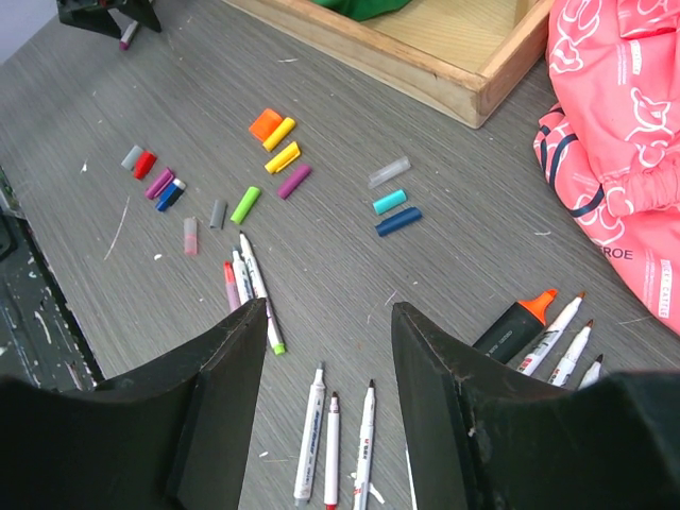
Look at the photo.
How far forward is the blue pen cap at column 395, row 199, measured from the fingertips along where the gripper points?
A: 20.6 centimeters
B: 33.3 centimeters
A
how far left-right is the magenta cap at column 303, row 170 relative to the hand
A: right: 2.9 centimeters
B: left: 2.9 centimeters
B
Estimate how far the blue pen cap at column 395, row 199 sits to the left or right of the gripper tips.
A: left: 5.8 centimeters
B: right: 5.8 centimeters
B
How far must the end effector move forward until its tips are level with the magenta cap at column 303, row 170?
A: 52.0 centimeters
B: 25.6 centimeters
B
